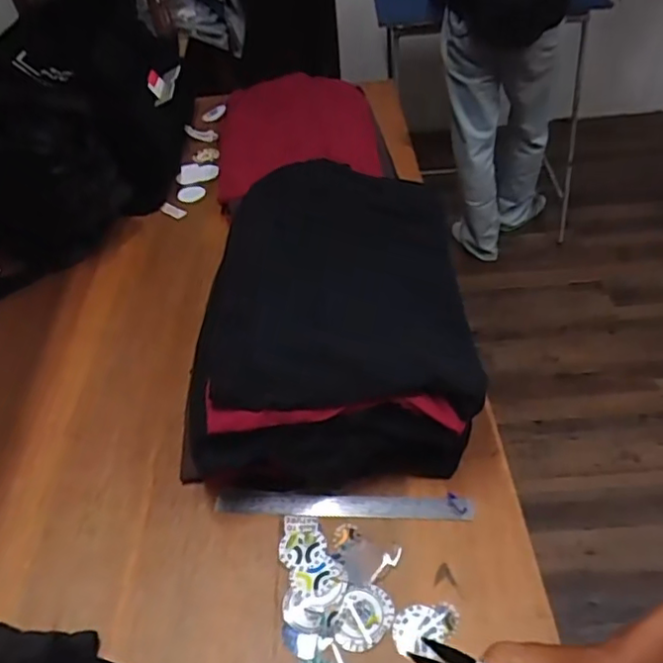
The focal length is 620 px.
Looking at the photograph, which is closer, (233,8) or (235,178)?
(235,178)

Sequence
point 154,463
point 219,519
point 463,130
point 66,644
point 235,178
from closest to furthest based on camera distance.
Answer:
point 66,644, point 219,519, point 154,463, point 235,178, point 463,130

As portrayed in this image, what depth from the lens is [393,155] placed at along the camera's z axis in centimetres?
126.8

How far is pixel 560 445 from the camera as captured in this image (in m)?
1.70

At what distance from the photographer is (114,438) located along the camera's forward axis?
88.7 centimetres

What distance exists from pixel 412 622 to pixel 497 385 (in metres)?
1.22

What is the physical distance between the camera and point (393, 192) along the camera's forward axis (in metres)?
1.04

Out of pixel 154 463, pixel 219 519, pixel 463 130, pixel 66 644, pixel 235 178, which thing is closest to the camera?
pixel 66 644

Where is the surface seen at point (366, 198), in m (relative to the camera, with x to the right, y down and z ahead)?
(0.056, -0.213, 0.991)

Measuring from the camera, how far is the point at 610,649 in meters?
0.40

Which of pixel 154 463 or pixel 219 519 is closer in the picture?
pixel 219 519

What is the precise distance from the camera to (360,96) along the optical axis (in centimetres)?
143.6

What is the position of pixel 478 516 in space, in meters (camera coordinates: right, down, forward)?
(0.181, 0.228, 0.763)

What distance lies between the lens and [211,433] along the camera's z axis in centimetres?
71.6

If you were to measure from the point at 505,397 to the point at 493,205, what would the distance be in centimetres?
67.2

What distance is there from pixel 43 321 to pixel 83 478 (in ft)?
1.06

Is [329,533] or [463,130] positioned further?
[463,130]

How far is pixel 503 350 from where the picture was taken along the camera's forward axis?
6.345 feet

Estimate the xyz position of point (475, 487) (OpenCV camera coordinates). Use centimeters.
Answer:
(18.2, 19.8, 78.4)

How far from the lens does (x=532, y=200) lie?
224.2cm

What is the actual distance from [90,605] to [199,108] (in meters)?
1.22

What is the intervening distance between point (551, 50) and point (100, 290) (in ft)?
4.75

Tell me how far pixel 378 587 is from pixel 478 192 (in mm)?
1548
